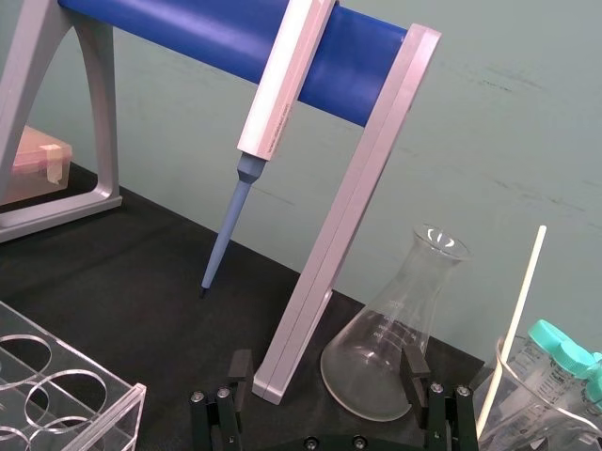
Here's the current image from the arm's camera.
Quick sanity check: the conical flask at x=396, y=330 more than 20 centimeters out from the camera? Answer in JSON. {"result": true}
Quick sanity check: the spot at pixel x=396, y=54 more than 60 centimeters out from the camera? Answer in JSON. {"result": false}
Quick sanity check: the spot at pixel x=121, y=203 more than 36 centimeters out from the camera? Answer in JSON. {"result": true}
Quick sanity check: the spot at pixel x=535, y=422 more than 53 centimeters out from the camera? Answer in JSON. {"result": false}
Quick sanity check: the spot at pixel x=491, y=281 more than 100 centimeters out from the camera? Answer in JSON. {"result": false}
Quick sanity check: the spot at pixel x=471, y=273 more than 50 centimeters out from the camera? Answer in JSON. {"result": true}
